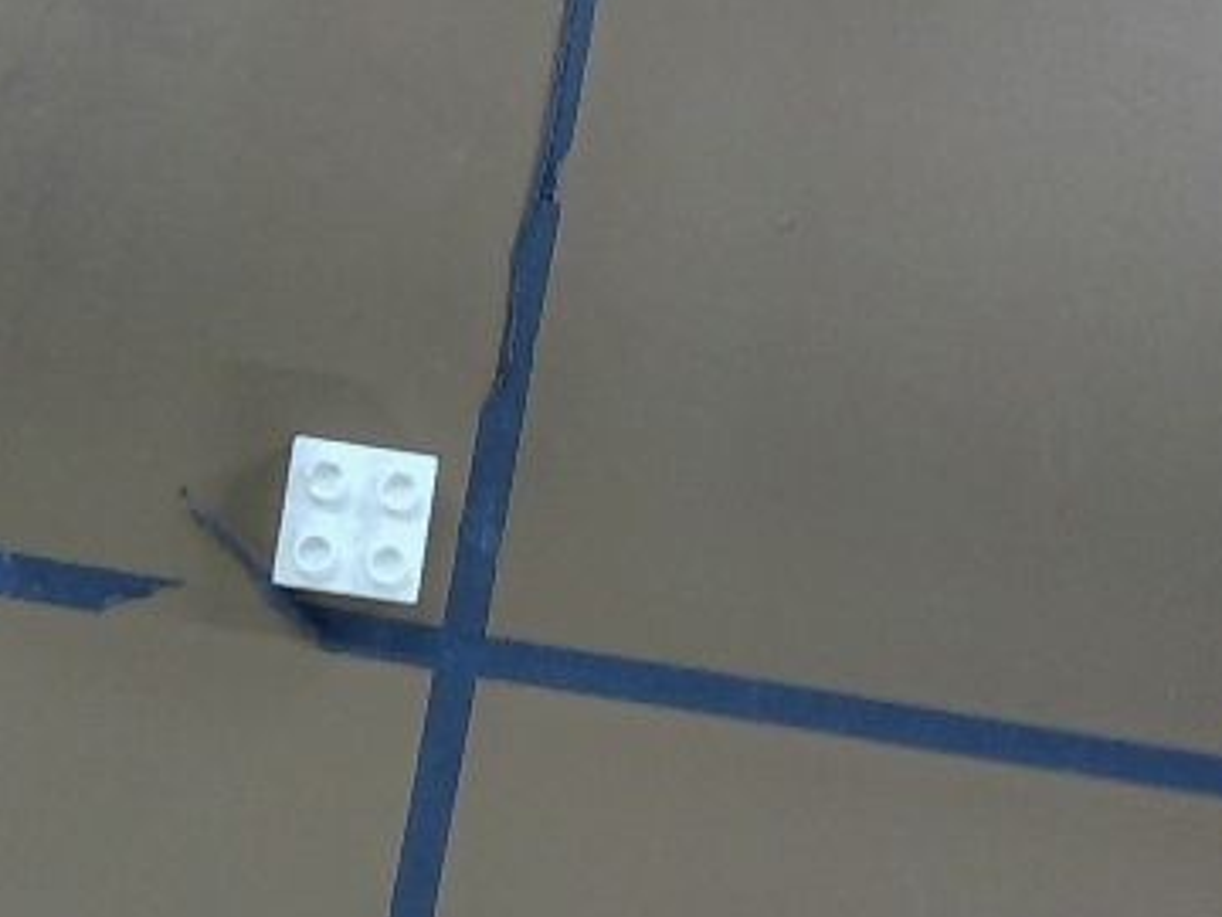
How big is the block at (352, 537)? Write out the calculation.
Real size ≈ 3.1 cm
Edges: (344, 592), (366, 447)
Size in pixels = √((366 - 344)² + (592 - 447)²) = 147 px
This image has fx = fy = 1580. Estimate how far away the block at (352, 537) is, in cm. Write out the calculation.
Distance = focal length × real size / size in pixels = 1580 × 3.1 / 147 = 33.3 cm
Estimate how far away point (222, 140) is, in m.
0.359
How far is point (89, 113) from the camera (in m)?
0.356
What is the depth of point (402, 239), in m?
0.362
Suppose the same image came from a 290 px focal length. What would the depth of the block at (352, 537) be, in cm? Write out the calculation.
Distance = focal length × real size / size in pixels = 290 × 3.1 / 147 = 6.1 cm
